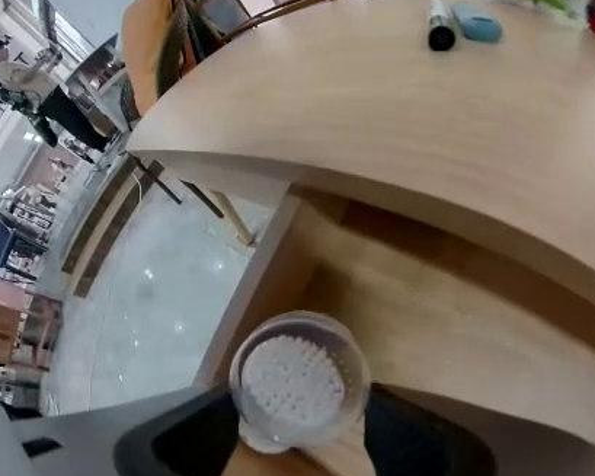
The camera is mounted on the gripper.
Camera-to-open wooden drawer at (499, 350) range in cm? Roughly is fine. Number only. 10
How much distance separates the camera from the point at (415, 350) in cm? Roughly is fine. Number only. 13
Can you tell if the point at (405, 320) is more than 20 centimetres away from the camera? no
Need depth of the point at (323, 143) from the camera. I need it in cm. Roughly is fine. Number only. 9
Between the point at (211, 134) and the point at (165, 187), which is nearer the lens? point at (211, 134)
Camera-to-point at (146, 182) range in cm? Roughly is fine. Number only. 139
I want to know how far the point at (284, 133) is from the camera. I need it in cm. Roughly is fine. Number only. 11
